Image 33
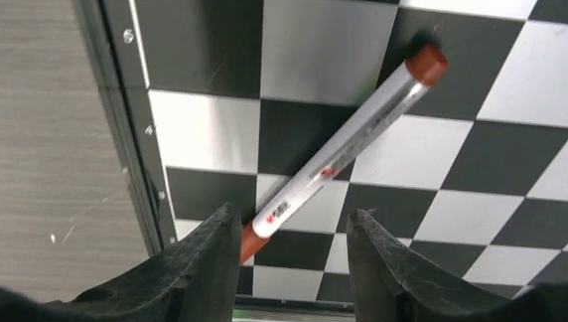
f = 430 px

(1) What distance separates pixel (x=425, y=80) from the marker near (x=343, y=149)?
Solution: 3.6 cm
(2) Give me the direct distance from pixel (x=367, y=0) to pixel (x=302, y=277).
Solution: 15.2 cm
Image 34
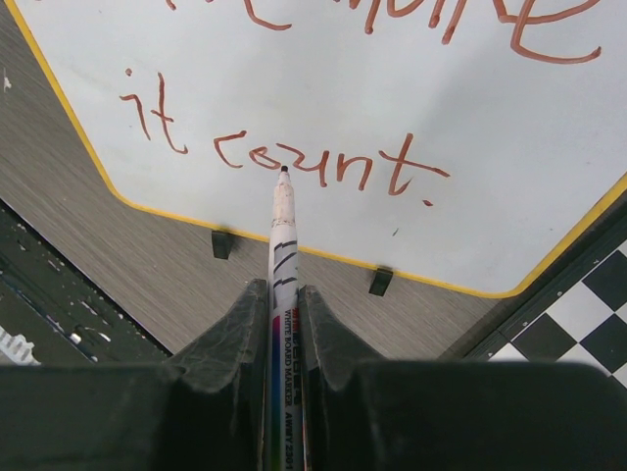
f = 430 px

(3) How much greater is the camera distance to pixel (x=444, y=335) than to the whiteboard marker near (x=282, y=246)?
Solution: 23.4 cm
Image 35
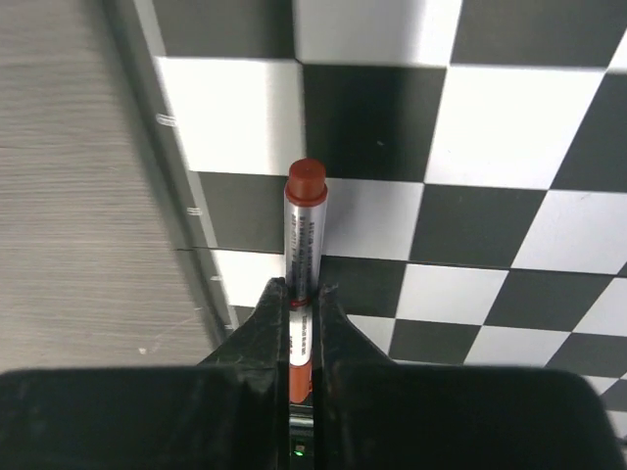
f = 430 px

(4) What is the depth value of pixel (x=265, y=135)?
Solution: 12.0 cm
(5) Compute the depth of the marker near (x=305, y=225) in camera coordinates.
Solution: 10.7 cm
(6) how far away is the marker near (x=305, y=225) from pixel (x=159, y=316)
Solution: 16.4 cm
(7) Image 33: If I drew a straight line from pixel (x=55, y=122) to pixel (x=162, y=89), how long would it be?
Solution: 7.1 cm
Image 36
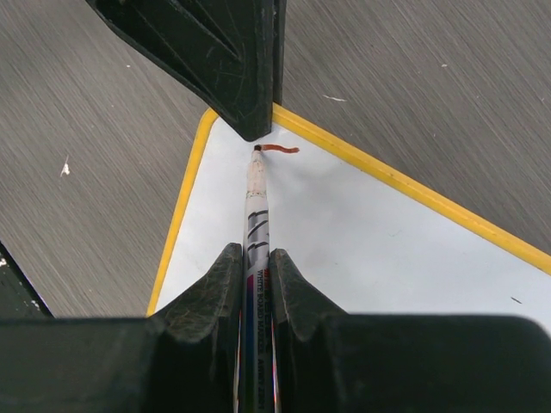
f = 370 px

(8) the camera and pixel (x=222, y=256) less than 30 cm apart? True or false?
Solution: True
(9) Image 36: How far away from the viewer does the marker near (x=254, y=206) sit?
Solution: 14.9 cm
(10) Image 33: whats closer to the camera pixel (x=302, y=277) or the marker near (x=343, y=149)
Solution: The marker near (x=343, y=149)
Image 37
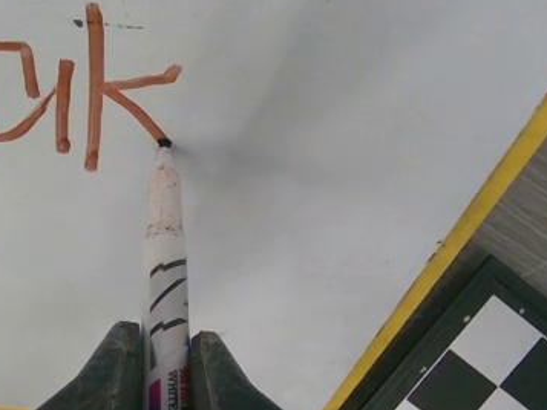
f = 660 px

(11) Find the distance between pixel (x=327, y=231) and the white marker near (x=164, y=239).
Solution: 6.5 cm
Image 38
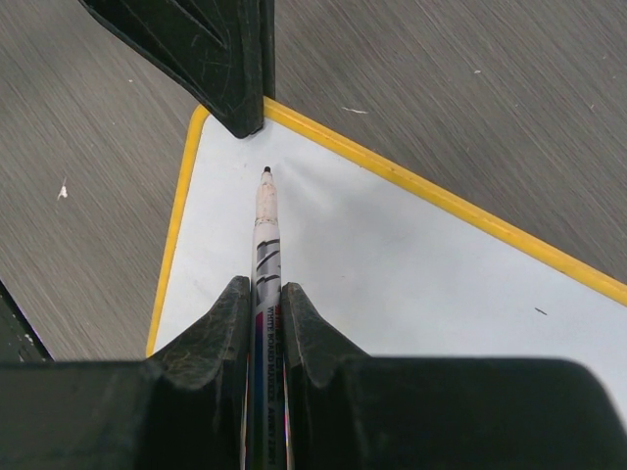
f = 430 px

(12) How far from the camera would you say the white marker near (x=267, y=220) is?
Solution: 15.1 cm
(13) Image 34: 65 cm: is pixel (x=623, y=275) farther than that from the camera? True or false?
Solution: False
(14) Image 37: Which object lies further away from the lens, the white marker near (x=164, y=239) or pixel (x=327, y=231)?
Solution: Pixel (x=327, y=231)
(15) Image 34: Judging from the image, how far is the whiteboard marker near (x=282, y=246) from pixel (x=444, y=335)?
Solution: 27.9 cm
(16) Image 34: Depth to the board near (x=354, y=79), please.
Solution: 21.8 cm
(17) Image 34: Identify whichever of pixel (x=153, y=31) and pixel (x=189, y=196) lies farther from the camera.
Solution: Pixel (x=189, y=196)
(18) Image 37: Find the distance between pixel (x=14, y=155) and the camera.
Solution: 17.3 cm
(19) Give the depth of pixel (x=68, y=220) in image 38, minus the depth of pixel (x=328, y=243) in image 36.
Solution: 18.4 cm
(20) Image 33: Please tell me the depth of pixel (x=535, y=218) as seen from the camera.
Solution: 17.6 cm
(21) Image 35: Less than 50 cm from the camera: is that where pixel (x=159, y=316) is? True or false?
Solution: True
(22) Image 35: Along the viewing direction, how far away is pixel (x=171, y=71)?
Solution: 10.9 cm
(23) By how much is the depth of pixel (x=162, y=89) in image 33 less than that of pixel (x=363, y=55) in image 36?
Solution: 26.1 cm
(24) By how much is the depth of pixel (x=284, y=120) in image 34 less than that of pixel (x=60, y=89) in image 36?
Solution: 13.4 cm
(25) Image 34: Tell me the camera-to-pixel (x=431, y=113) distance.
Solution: 22.2 cm
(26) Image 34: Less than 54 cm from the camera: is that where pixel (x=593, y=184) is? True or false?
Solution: True
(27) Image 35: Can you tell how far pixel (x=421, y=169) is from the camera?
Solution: 12.2 cm
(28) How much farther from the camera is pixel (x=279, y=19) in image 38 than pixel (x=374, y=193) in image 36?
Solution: 24.5 cm
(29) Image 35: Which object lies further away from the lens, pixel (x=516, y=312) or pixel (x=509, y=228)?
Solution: Pixel (x=516, y=312)
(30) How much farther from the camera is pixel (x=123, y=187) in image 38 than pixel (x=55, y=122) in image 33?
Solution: 21.3 cm
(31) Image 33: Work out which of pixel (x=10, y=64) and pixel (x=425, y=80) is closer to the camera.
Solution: Pixel (x=425, y=80)
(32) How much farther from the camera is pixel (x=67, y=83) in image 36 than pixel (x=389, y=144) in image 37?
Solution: 21.7 cm
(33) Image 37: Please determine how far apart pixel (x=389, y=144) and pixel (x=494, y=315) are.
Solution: 22.3 cm
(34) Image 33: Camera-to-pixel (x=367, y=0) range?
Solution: 11.2 cm
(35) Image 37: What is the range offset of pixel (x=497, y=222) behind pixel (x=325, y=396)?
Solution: 8.8 cm
